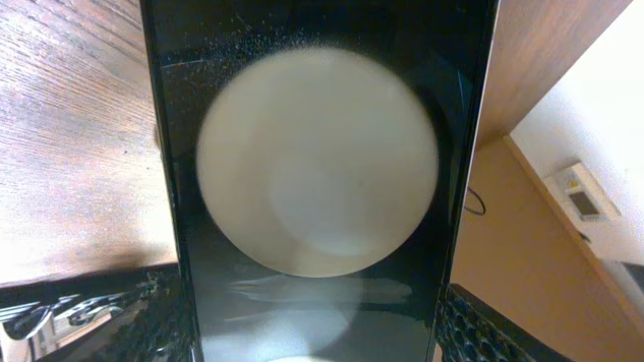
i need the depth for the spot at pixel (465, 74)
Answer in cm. 7.2 centimetres.
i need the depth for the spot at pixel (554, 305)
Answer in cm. 79.6 centimetres.
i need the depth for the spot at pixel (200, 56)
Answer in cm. 6.9 centimetres.
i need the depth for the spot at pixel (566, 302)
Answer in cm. 79.2 centimetres.
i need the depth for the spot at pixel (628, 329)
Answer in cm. 75.4 centimetres.
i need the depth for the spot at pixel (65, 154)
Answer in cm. 19.4 centimetres.
